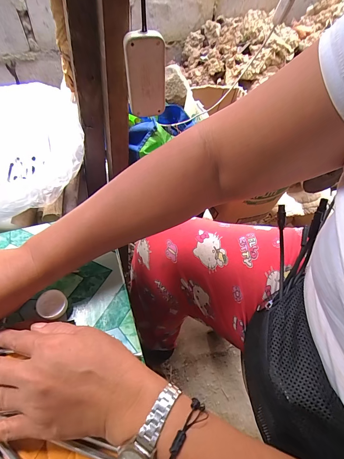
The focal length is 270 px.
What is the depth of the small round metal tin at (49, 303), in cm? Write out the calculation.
Opposite edges: (35, 305), (68, 305)
True span ≈ 3.6 cm
Span in pixels = 68 - 35 = 33 px
Depth = focal length · true span / span in pixels = 270 · 3.6 / 33 = 29.5 cm
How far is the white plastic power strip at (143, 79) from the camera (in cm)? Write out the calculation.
Opposite edges: (141, 30), (140, 117)
True span ≈ 13.3 cm
Span in pixels = √((141 - 140)² + (117 - 30)²) = 87 px
Depth = focal length · true span / span in pixels = 270 · 13.3 / 87 = 41.3 cm
